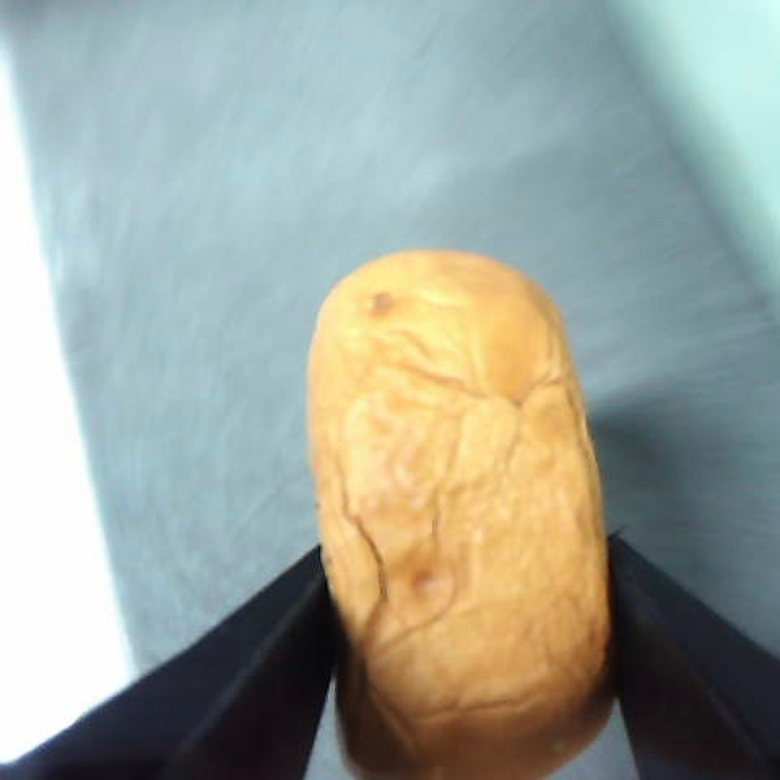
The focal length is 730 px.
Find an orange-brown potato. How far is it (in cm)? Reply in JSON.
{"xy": [455, 489], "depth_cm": 9.9}
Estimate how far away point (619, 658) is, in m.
0.106
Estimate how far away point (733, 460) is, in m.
0.212
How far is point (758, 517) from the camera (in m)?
0.207
